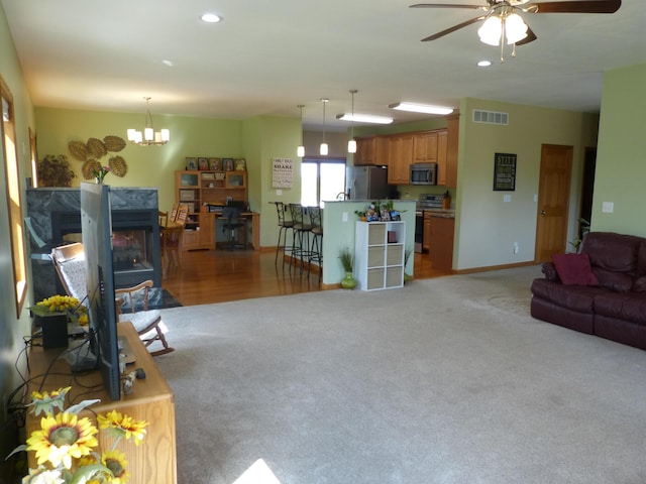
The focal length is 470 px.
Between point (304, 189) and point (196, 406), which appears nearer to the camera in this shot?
point (196, 406)

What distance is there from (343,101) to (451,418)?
18.0 ft

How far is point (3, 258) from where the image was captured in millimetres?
2131

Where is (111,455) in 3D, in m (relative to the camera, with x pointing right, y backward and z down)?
(-0.63, -1.39, 0.64)

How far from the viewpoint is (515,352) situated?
3.90 m

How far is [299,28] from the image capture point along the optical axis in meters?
3.70

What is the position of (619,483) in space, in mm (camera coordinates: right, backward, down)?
(1404, -2203, 1145)

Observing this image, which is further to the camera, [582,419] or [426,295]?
[426,295]

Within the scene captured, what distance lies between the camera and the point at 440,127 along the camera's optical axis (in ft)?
30.3

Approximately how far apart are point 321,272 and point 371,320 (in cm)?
226

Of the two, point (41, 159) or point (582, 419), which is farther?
point (41, 159)

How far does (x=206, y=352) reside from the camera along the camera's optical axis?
3.81 meters

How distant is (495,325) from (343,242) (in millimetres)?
2291

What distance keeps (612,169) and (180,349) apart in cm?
483

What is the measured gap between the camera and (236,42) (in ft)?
13.4

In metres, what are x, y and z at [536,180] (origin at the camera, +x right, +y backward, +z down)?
(3.48, -7.58, -1.00)

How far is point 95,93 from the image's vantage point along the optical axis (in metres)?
6.65

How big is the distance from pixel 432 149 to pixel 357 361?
6.03m

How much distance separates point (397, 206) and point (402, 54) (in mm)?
2542

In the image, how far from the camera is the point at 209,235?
9.14m

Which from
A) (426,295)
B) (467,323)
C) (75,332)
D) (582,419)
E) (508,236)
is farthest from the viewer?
(508,236)

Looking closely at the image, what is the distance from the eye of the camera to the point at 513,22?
2.61 meters

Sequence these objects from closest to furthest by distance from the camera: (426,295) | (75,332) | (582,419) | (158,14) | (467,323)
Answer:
(75,332)
(582,419)
(158,14)
(467,323)
(426,295)
